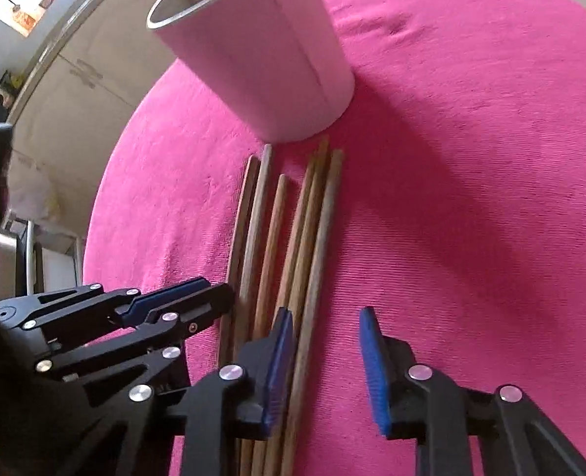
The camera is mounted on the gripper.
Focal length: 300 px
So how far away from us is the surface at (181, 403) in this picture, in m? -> Close to 0.071 m.
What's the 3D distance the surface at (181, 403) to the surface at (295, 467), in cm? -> Roughly 10.8 cm in a straight line.
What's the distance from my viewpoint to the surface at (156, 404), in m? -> It's roughly 0.068 m from the lens.
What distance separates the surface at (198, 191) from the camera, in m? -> Roughly 0.205 m from the viewpoint.
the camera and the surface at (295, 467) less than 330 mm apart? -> yes
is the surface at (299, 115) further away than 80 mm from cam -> yes
